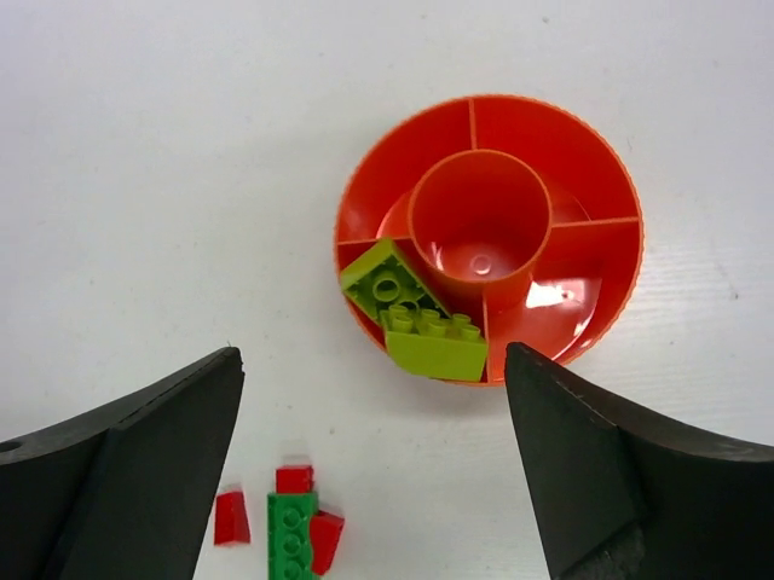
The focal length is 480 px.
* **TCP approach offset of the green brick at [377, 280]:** 7.0 centimeters.
